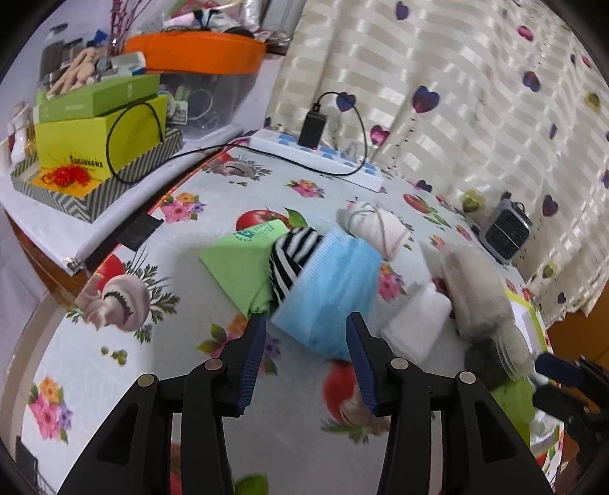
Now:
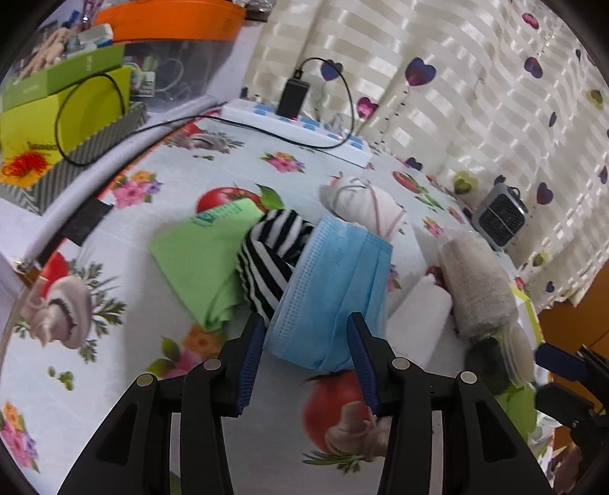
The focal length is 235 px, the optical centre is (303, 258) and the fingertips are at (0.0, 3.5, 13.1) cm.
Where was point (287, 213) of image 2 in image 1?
[306, 230]
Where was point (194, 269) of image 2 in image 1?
[238, 272]
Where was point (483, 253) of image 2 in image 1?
[481, 263]
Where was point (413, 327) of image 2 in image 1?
[413, 327]
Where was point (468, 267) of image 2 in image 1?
[466, 275]
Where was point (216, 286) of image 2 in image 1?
[256, 285]
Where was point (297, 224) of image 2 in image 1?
[313, 237]
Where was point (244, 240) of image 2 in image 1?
[271, 249]
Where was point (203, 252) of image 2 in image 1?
[244, 259]
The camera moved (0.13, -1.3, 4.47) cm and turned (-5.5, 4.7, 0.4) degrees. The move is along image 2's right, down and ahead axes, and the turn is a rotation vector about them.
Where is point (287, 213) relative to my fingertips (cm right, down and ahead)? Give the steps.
In image 1: (306, 230)
Lens distortion: small
Without the rotation = (306, 230) rotated by (5.5, -4.7, -0.4) degrees = (286, 207)
Disparity in y = 207 − 213 = -6 px, too small to triangulate
Depth by eye ≈ 13.8 cm
Right of the camera = (x − centre x) × depth ÷ focal length = (287 − 303) × 13.8 ÷ 235 = -0.9 cm
Down from the camera = (y − centre y) × depth ÷ focal length = (213 − 258) × 13.8 ÷ 235 = -2.6 cm
Offset = (right, down, depth) − fingertips = (-0.9, -2.6, 13.8) − (0.0, 3.5, 13.1) = (-0.9, -6.1, 0.7) cm
If I closed now, would that point be between the fingertips? no
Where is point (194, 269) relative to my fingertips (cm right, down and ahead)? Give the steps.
In image 1: (238, 272)
Lens distortion: too large to triangulate
Depth by eye ≈ 14.2 cm
Right of the camera ≈ -7.2 cm
Down from the camera ≈ 0.7 cm
Offset = (right, down, depth) − fingertips = (-7.2, 0.7, 14.2) − (0.0, 3.5, 13.1) = (-7.2, -2.8, 1.1) cm
If I closed now, would that point be between the fingertips? no
